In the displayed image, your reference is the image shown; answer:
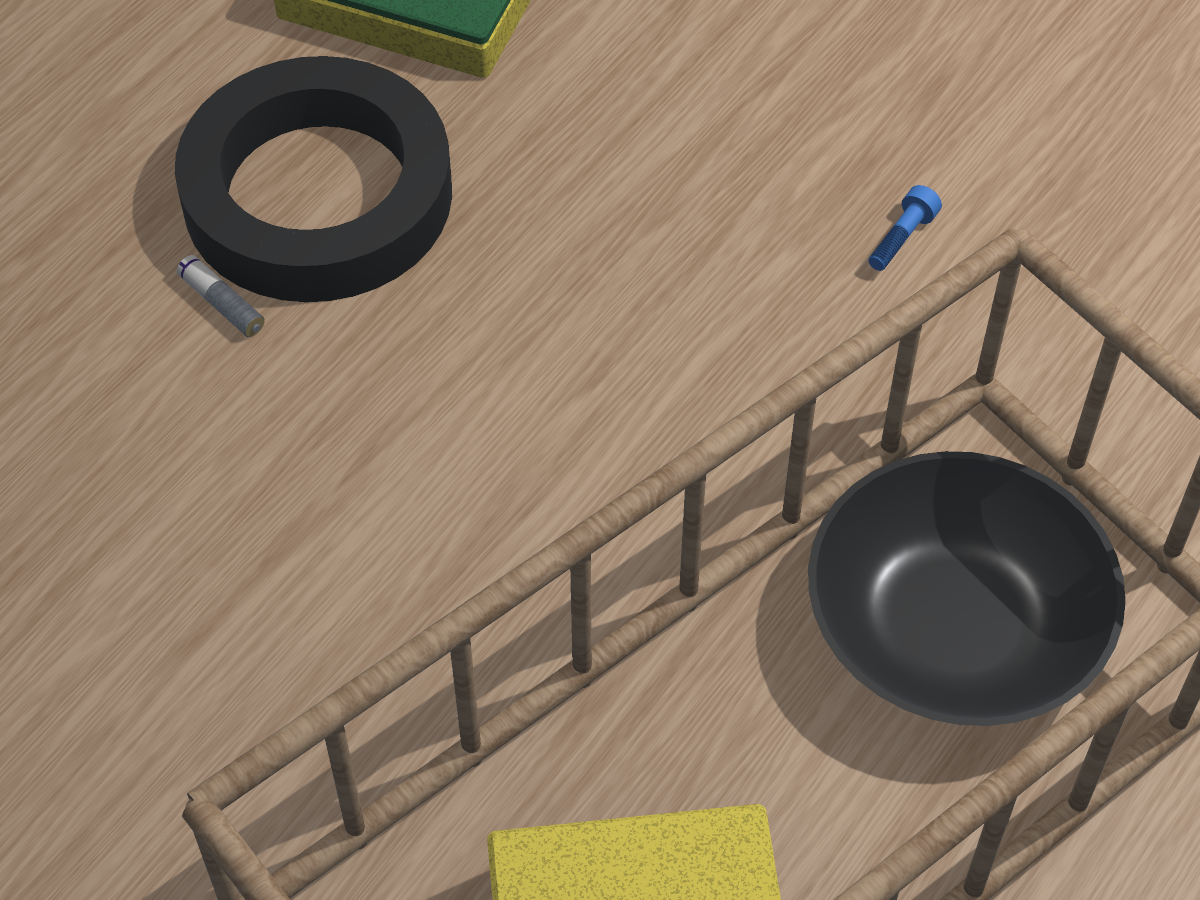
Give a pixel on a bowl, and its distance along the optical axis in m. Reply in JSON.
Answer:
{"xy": [966, 588], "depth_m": 0.861}

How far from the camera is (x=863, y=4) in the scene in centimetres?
103.1

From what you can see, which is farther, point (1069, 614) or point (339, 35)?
point (339, 35)

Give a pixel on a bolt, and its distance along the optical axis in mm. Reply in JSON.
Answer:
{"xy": [914, 213], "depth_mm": 951}

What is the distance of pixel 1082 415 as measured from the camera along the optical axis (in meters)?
0.855

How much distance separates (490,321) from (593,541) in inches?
7.79

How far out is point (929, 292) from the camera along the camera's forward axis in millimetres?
813

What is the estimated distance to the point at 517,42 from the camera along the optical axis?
3.342 feet

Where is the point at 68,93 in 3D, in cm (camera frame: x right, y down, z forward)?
(-23.1, -15.5, 100.2)

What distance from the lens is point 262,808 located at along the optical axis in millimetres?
817

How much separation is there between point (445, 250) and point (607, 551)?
160 millimetres

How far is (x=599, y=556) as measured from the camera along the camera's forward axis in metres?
0.874

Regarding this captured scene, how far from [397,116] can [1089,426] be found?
0.316 m

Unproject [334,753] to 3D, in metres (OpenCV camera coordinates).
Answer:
(-0.086, 0.098, 0.744)

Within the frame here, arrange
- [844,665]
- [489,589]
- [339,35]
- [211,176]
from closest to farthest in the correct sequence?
[489,589], [844,665], [211,176], [339,35]

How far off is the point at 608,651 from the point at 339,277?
201mm

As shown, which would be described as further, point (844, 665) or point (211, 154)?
point (211, 154)

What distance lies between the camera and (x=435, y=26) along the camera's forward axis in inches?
38.91

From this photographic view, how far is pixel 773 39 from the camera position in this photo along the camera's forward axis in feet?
3.345
